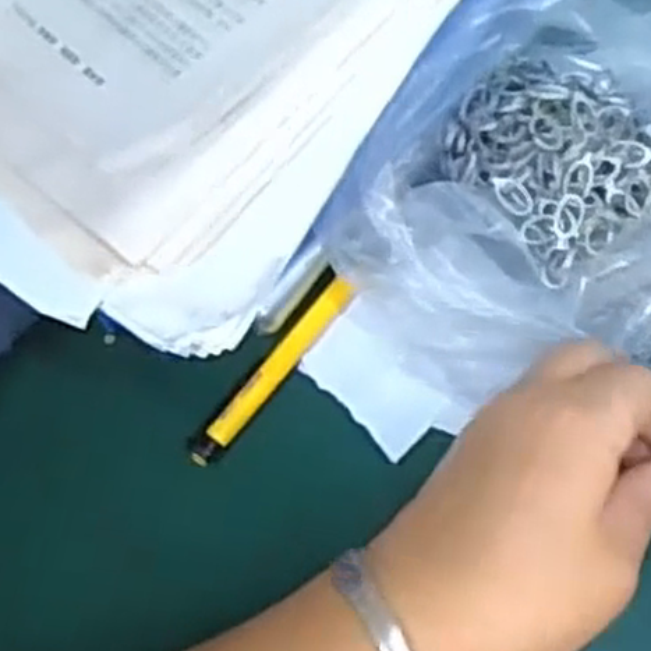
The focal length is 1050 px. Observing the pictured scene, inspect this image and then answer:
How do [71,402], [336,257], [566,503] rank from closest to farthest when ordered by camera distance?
[566,503]
[336,257]
[71,402]

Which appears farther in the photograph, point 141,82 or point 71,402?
point 71,402

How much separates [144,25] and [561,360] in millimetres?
164

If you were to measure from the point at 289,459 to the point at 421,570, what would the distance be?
9.8 cm

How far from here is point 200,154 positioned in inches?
11.65

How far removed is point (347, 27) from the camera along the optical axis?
303mm

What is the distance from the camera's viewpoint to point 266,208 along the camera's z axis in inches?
11.75

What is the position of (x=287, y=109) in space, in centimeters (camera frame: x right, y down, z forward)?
(-1.1, -6.2, 30.0)

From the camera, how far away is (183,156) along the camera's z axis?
295 mm

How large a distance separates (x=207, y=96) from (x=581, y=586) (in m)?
0.172

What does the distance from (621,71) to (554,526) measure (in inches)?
7.42

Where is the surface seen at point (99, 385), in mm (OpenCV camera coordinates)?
(-79, 20, 388)

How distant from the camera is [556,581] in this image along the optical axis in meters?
0.291

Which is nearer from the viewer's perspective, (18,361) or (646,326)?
(646,326)

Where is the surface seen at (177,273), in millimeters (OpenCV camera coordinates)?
(-40, -15, 298)

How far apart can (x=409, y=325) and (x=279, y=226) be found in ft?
0.317

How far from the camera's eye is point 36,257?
304 millimetres

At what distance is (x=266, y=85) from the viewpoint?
0.301m

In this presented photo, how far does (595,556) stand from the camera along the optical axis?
0.295m

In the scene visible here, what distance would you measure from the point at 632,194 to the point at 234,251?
0.493 feet

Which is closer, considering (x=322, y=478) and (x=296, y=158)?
(x=296, y=158)

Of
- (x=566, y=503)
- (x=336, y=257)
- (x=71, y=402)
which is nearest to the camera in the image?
(x=566, y=503)

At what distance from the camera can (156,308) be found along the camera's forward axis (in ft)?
0.976
